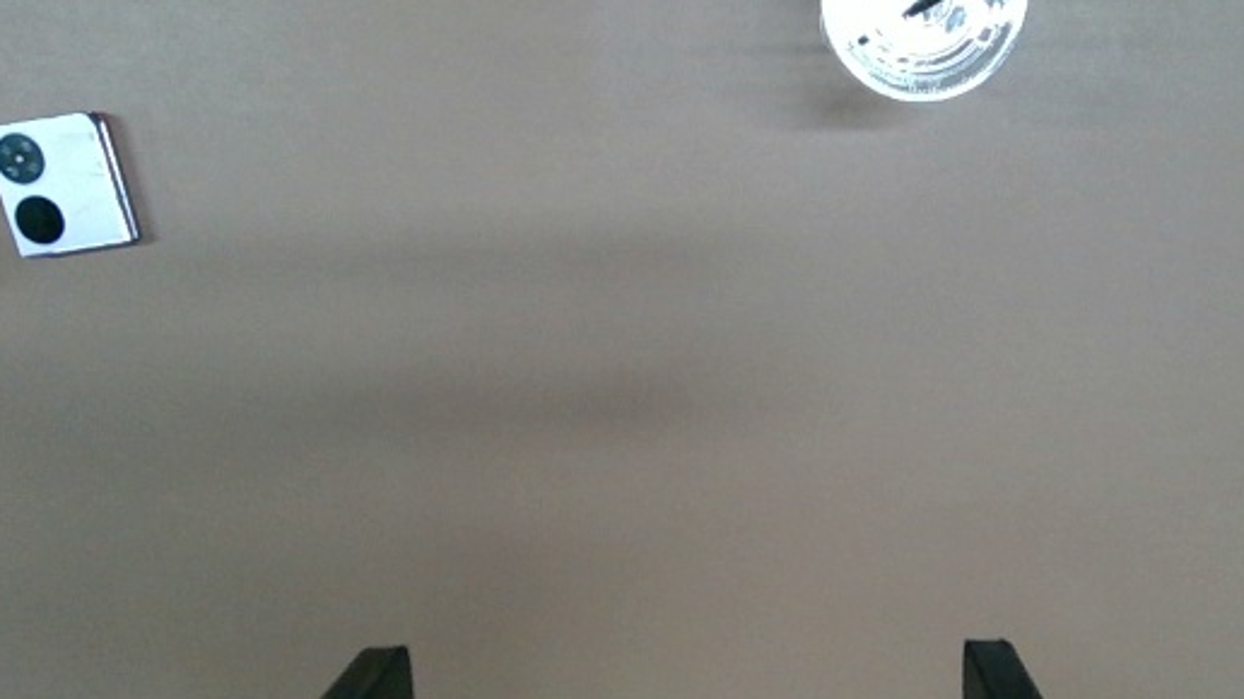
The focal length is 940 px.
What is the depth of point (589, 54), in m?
0.592
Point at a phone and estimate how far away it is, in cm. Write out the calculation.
Location: (61, 189)
Edge pixels: (41, 119), (80, 251)
Size in the image = sqrt((80 - 41)^2 + (251 - 119)^2) = 138 px
Physical size ≈ 8.7 cm
Distance from the camera = focal length * physical size / size in the image = 940 * 8.7 / 138 = 59.3 cm
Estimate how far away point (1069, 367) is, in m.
0.631
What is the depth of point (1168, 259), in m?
0.612
